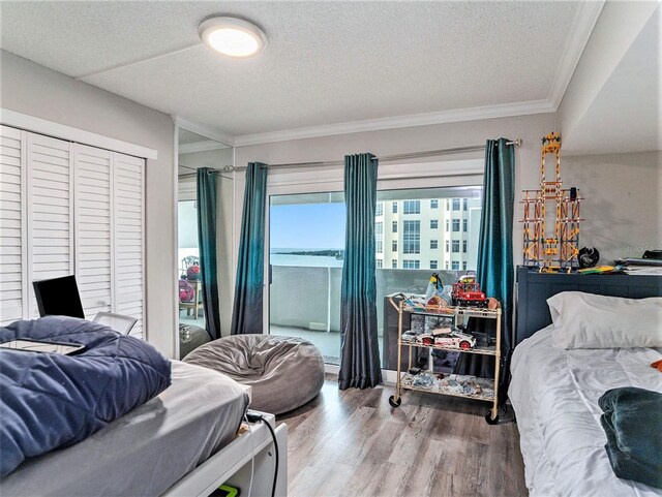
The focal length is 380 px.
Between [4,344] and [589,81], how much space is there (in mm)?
2649

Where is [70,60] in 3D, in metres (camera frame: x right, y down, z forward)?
(-1.63, -1.18, 2.37)

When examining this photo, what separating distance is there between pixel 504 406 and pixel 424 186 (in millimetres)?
1904

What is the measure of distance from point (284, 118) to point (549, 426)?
302 centimetres

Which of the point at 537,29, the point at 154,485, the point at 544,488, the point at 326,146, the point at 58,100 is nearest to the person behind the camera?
the point at 154,485

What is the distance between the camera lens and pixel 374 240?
3.49 metres

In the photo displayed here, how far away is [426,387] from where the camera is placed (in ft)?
9.53

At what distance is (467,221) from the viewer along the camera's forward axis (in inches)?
131

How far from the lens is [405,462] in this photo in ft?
7.27

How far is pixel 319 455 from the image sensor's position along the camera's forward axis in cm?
230

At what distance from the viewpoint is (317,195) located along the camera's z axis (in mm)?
3881

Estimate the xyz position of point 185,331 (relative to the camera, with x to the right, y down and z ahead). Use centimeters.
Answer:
(-140, 80, 365)

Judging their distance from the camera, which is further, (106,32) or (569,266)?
(569,266)

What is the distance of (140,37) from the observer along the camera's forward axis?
2117 mm

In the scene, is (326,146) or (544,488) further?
(326,146)

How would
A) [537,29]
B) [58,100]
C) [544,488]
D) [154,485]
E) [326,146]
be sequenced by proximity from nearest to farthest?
[154,485]
[544,488]
[537,29]
[58,100]
[326,146]

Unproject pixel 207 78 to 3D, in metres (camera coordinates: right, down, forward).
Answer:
(-0.86, -1.18, 2.62)

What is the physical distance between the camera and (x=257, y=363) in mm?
3244

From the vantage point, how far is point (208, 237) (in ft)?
13.0

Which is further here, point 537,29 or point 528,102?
point 528,102

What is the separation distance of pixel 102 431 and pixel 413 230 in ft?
9.76

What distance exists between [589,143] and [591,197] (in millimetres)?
480

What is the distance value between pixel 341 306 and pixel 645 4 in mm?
2819
